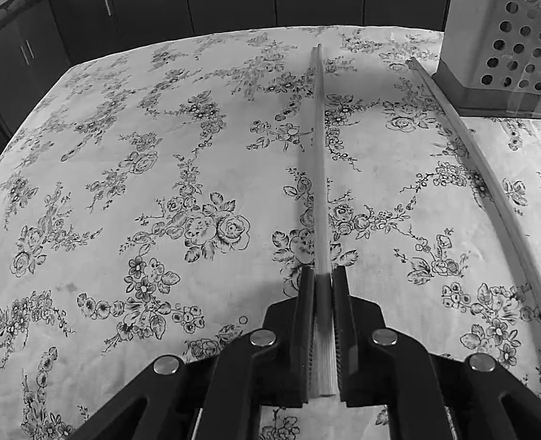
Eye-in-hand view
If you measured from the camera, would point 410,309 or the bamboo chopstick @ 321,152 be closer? point 410,309
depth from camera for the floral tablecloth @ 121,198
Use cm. 17 cm
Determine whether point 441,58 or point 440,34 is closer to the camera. point 441,58
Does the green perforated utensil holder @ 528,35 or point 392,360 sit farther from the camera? the green perforated utensil holder @ 528,35
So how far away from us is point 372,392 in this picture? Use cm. 7 cm
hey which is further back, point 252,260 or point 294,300 point 252,260
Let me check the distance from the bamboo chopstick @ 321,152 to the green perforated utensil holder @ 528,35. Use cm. 16 cm
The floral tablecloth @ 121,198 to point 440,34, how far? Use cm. 34 cm
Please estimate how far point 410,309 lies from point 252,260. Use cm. 7 cm
